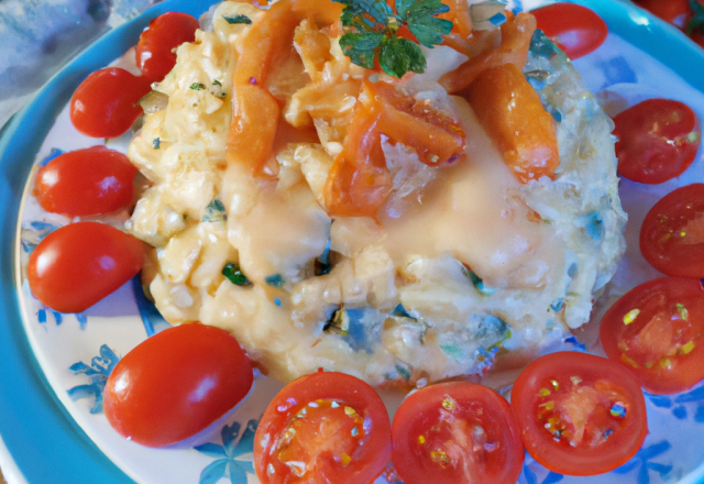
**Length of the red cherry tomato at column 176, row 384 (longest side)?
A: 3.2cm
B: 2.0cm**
A

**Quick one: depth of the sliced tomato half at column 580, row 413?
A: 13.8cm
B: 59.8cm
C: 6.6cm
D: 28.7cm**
A

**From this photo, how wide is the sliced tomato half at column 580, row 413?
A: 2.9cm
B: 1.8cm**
A

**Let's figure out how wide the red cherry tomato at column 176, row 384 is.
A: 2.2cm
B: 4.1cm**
A

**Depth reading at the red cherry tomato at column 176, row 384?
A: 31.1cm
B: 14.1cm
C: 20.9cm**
B

